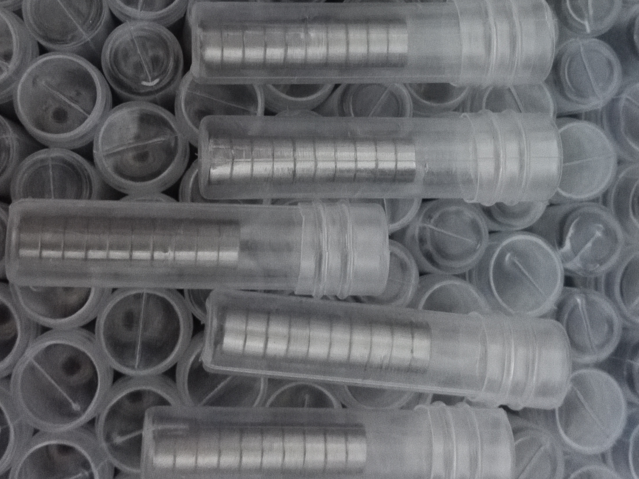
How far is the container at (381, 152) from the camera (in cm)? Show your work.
Endpoints: (198, 157), (563, 157)
True span: about 8.8 cm
Apparent span = 563 - 198 = 365 px
Focal length: about 980 px
Distance = focal length * true span / apparent span = 980 * 8.8 / 365 = 23.6 cm
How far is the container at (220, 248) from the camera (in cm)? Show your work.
Endpoints: (5, 248), (388, 253)
True span: about 8.9 cm
Apparent span = sqrt((388 - 5)^2 + (253 - 248)^2) = 383 px
Distance = focal length * true span / apparent span = 980 * 8.9 / 383 = 22.8 cm
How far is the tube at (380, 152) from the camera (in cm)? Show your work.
Endpoints: (200, 157), (563, 157)
True span: about 8.7 cm
Apparent span = 563 - 200 = 363 px
Distance = focal length * true span / apparent span = 980 * 8.7 / 363 = 23.5 cm
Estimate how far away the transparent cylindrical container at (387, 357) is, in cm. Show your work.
Endpoints: (206, 333), (570, 366)
True span: about 8.8 cm
Apparent span = sqrt((570 - 206)^2 + (366 - 333)^2) = 365 px
Distance = focal length * true span / apparent span = 980 * 8.8 / 365 = 23.6 cm
